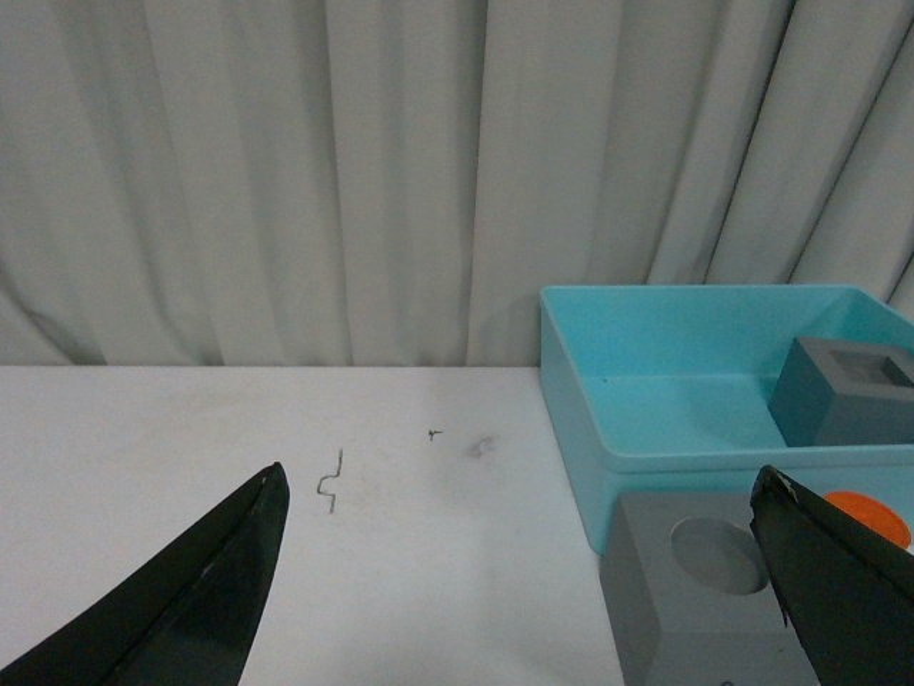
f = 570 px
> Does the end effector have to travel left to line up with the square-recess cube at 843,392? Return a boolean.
False
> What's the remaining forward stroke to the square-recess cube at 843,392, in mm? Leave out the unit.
275
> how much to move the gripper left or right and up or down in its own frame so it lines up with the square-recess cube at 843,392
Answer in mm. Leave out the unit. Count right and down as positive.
(282, 170)
